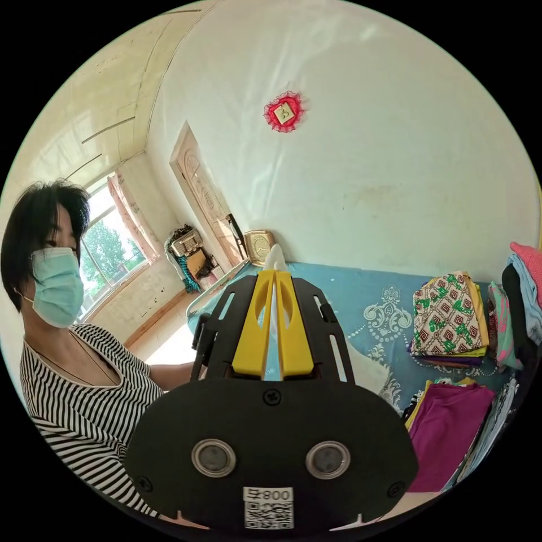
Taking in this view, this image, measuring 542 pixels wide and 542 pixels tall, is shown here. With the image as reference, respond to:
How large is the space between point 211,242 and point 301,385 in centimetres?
301.6

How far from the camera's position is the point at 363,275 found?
101.4 centimetres

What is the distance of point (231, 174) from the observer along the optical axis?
51.98 inches

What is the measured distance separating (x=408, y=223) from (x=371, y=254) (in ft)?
1.109

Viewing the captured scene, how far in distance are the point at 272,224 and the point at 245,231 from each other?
0.487 meters

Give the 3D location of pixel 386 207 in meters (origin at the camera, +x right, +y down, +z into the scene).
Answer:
(0.641, -0.386, 0.715)

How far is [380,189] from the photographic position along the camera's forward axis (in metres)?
0.678

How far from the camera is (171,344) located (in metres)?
2.313

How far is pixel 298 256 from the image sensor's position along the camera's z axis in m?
1.479

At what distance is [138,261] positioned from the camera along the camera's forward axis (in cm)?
277.0

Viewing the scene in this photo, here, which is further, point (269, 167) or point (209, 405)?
point (269, 167)

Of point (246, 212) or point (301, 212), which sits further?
point (246, 212)

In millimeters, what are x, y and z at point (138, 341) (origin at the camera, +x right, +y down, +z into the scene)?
(-3241, 1576, 2760)

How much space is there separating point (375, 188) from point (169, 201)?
150.81 inches

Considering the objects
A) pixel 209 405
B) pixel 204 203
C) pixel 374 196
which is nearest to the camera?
pixel 209 405

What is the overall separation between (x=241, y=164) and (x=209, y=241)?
186.3 centimetres

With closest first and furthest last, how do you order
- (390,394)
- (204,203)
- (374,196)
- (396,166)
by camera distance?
(390,394) < (396,166) < (374,196) < (204,203)

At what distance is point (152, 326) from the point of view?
306.2 centimetres

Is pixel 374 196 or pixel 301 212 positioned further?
pixel 301 212

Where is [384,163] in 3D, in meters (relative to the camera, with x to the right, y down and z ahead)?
(0.572, -0.575, 0.569)

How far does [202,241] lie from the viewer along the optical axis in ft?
9.453

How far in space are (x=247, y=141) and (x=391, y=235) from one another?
1245mm

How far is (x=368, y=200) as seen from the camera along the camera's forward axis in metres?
0.764
